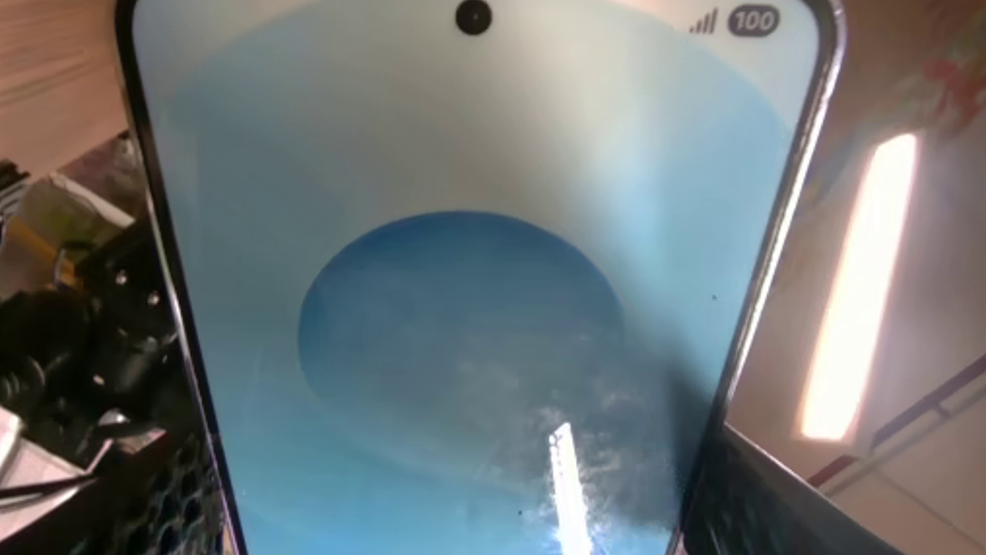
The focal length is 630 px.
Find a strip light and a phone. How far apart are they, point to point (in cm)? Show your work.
Strip light: at (837, 379), depth ≈ 175.2 cm
Phone: at (476, 142), depth ≈ 6.5 cm
Offset in the image plane ≈ 115.3 cm
Depth offset = 175.2 − 6.5 = 168.7 cm
Straight-line distance = √(offset in the image plane² + depth offset²) = √(115.3² + 168.7²) = 204.3 cm
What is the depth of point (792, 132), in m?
0.064
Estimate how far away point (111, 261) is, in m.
0.359
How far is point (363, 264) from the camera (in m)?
0.072
